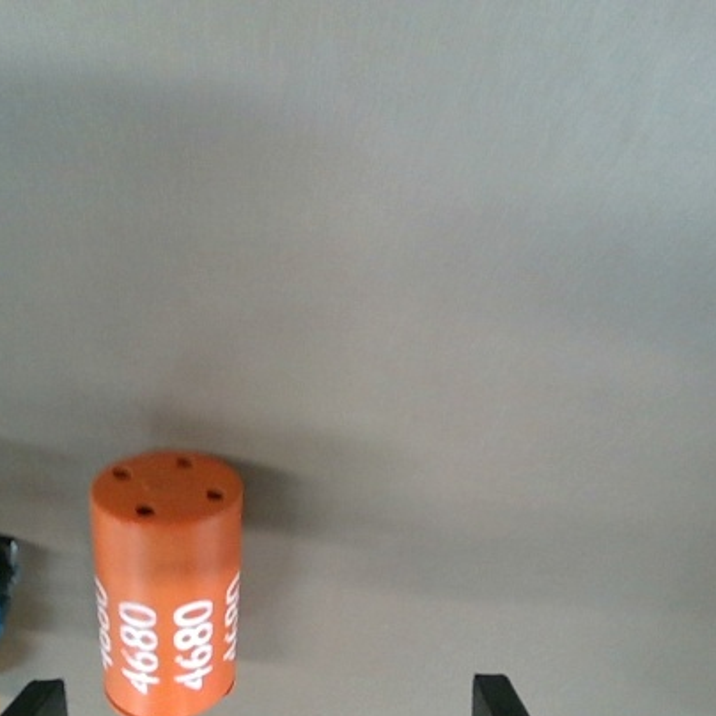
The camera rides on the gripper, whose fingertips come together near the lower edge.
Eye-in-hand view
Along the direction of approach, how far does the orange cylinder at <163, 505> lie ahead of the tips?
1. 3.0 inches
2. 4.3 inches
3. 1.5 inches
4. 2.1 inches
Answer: 3.
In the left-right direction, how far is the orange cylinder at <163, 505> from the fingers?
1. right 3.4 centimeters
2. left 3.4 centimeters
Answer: 2.
